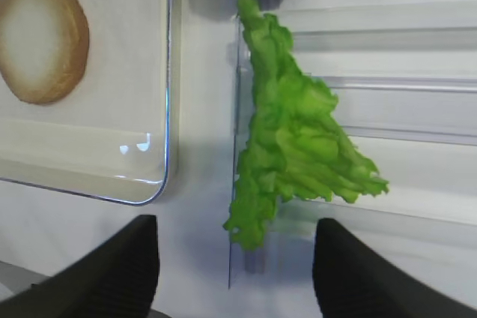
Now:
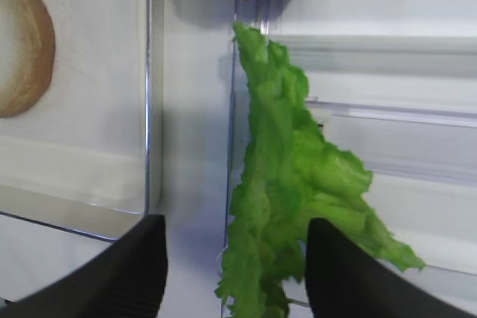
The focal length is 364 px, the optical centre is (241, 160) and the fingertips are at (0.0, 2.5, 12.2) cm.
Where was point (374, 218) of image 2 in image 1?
[343, 135]
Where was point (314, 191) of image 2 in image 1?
[298, 124]
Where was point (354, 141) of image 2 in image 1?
[342, 111]
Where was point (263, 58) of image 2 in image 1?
[258, 19]
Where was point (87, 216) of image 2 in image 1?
[114, 186]
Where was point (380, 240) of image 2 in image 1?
[349, 157]
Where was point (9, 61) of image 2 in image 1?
[51, 53]
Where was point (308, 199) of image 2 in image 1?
[295, 134]
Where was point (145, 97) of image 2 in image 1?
[165, 75]
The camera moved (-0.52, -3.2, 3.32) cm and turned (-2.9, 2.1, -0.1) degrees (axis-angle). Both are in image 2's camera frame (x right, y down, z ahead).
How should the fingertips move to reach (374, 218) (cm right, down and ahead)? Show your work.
Match in image 1: (343, 135)
Lens distortion: small
Without the rotation = (343, 135) rotated by (2.9, -2.1, 0.1) degrees = (329, 117)
Shift in y = 117 − 218 = -101 px
Pixels from centre = 117 − 160 = -43 px
Depth = (focal length × move down − pixels from centre × move ahead) / shift = (364 × (-3.2) − (-43) × 3.32) / (-101) = (-1164.8 − (-142.76)) / (-101) = -1022.04 / (-101) = 10.1 cm
Right of the camera = (x − centre x) × depth / focal length = (374 − 241) × 10.1 / 364 = 3.7 cm
Down from the camera = (y − centre y) × depth / focal length = (218 − 160) × 10.1 / 364 = 1.6 cm
Offset = (right, down, depth) − fingertips = (3.7, 1.6, 10.1) − (0.0, 2.5, 12.2) = (3.7, -0.9, -2.1) cm
If I closed now, would that point be between the fingertips? maybe
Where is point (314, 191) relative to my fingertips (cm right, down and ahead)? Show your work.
Match in image 1: (298, 124)
Lens distortion: small
Without the rotation = (298, 124) rotated by (2.9, -2.1, 0.1) degrees = (285, 106)
Shift in y = 106 − 191 = -85 px
Pixels from centre = 106 − 160 = -54 px
Depth = (focal length × move down − pixels from centre × move ahead) / shift = (364 × (-3.2) − (-54) × 3.32) / (-85) = (-1164.8 − (-179.28)) / (-85) = -985.52 / (-85) = 11.6 cm
Right of the camera = (x − centre x) × depth / focal length = (314 − 241) × 11.6 / 364 = 2.3 cm
Down from the camera = (y − centre y) × depth / focal length = (191 − 160) × 11.6 / 364 = 1.0 cm
Offset = (right, down, depth) − fingertips = (2.3, 1.0, 11.6) − (0.0, 2.5, 12.2) = (2.3, -1.5, -0.6) cm
If I closed now, would that point be between the fingertips? maybe
